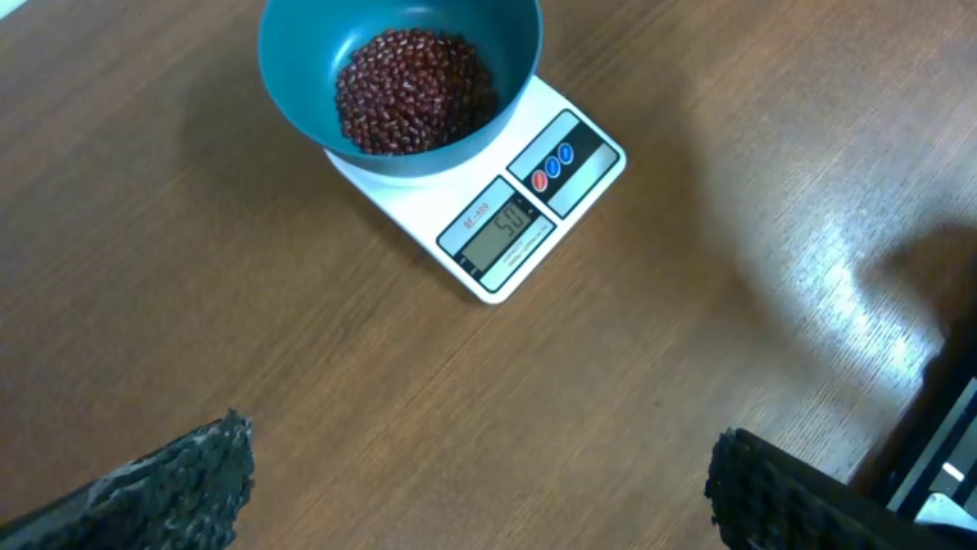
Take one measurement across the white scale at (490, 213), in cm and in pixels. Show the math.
Actual size ≈ 15.2 cm
Edge pixels: (409, 233), (545, 84)
Apparent size = √((545 - 409)² + (233 - 84)²) = 202 px
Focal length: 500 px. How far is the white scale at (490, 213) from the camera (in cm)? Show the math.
Distance from the camera = focal length · actual size / apparent size = 500 · 15.2 / 202 = 37.6 cm
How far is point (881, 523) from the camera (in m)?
0.061
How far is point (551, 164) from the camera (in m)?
0.359
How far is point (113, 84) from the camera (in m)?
0.406
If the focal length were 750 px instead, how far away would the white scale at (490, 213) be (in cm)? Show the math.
Distance from the camera = focal length · actual size / apparent size = 750 · 15.2 / 202 = 56.4 cm
